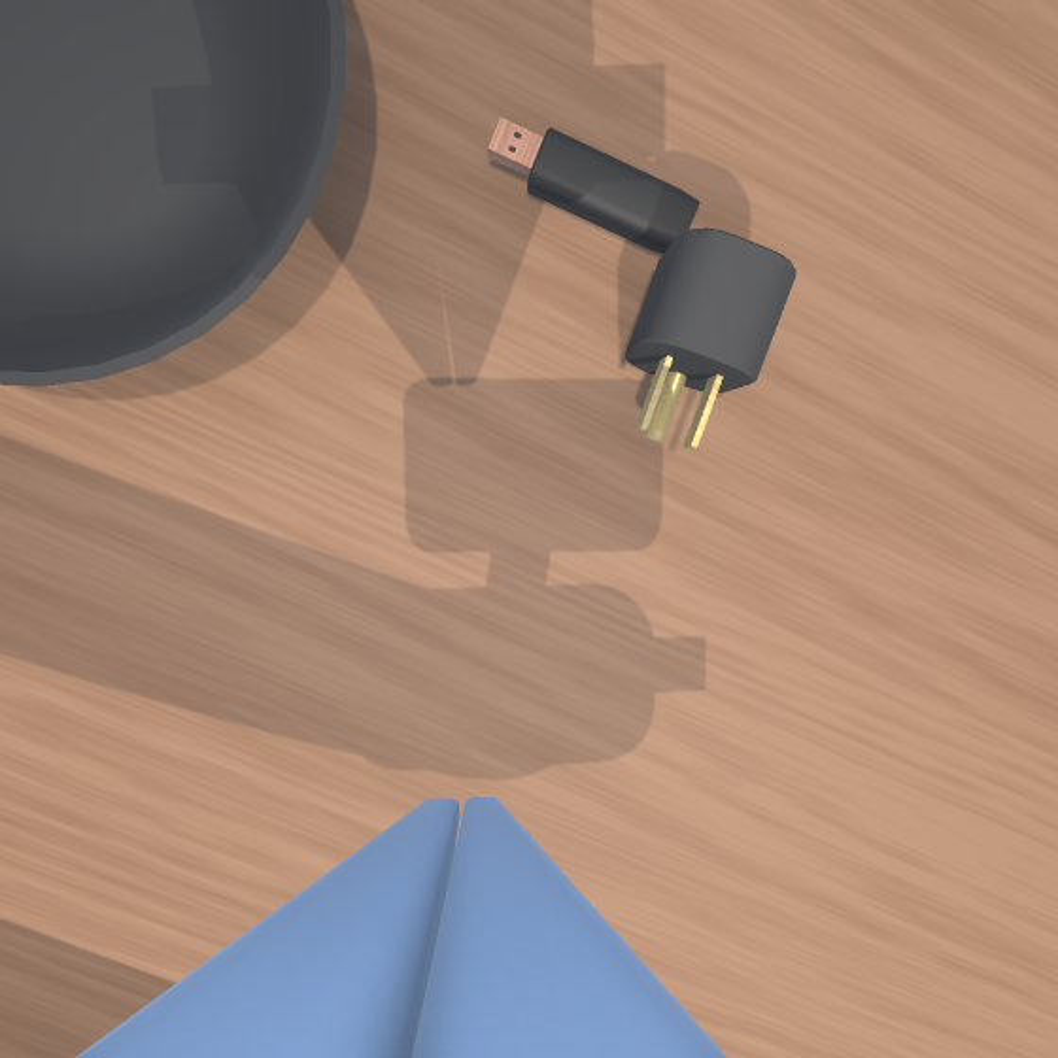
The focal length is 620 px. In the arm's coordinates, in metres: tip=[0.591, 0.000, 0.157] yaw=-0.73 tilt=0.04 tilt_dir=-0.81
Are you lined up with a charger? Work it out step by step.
Charger: pixel (707, 324)
Going straight down, the gripper lands at: (479, 641)
Error right in the image ~ 0.053 m
Error up in the image ~ 0.078 m
Image right, in the arm's axes = (cos(yaw), sin(yaw)) = (cos(-0.73), sin(-0.73)) = (0.745, -0.667)
Image up, in the arm's axes = (-sin(yaw), cos(yaw)) = (0.667, 0.745)
Move = error right * image right + error up * image up = 0.053 * (0.745, -0.667) + 0.078 * (0.667, 0.745) = (0.092, 0.023) m
Target = tip + move = (0.591, 0.000) + (0.092, 0.023) = (0.683, 0.023) m
Distance to move = sqrt(0.092**2 + 0.023**2) = 0.095 m
Lined up (within 0.02 m)? 0.095 >= 0.02, so no
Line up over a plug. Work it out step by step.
Plug: pixel (596, 186)
Going straight down, the gripper lands at: (479, 641)
Error right in the image ~ 0.034 m
Error up in the image ~ 0.118 m
Image right, in the arm's axes = (cos(yaw), sin(yaw)) = (cos(-0.73), sin(-0.73)) = (0.745, -0.667)
Image up, in the arm's axes = (-sin(yaw), cos(yaw)) = (0.667, 0.745)
Move = error right * image right + error up * image up = 0.034 * (0.745, -0.667) + 0.118 * (0.667, 0.745) = (0.104, 0.065) m
Target = tip + move = (0.591, 0.000) + (0.104, 0.065) = (0.695, 0.065) m
Distance to move = sqrt(0.104**2 + 0.065**2) = 0.123 m
Lined up before moving (within 0.02 m)? 0.123 >= 0.02, so no
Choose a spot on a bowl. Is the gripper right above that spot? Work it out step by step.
Bowl: pixel (152, 169)
Going straight down, the gripper lands at: (479, 641)
Error right in the image ~ -0.077 m
Error up in the image ~ 0.125 m
Image right, in the arm's axes = (cos(yaw), sin(yaw)) = (cos(-0.73), sin(-0.73)) = (0.745, -0.667)
Image up, in the arm's axes = (-sin(yaw), cos(yaw)) = (0.667, 0.745)
Move = error right * image right + error up * image up = -0.077 * (0.745, -0.667) + 0.125 * (0.667, 0.745) = (0.026, 0.144) m
Target = tip + move = (0.591, 0.000) + (0.026, 0.144) = (0.617, 0.144) m
Distance to move = sqrt(0.026**2 + 0.144**2) = 0.146 m
Lined up (within 0.02 m)? 0.146 >= 0.02, so no
